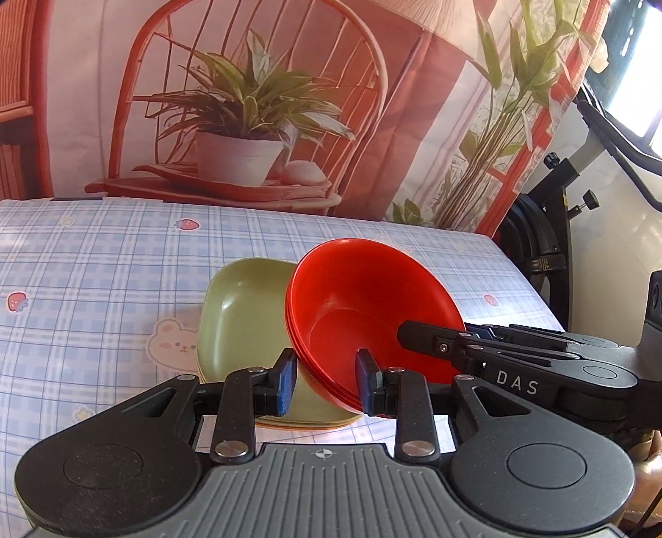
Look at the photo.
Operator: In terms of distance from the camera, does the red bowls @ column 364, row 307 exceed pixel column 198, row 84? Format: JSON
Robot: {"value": false}
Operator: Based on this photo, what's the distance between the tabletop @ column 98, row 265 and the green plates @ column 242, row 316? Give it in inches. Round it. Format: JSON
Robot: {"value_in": 7}
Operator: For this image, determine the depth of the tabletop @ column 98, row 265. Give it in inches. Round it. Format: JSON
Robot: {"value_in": 11}
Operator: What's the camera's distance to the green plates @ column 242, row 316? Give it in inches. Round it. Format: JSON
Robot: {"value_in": 10}
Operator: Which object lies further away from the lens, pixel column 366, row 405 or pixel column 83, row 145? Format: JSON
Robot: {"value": "pixel column 83, row 145"}
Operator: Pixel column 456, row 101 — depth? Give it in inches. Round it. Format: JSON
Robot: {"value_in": 20}
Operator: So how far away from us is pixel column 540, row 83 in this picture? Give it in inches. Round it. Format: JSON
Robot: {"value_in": 20}
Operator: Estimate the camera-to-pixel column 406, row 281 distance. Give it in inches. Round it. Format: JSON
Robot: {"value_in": 8}
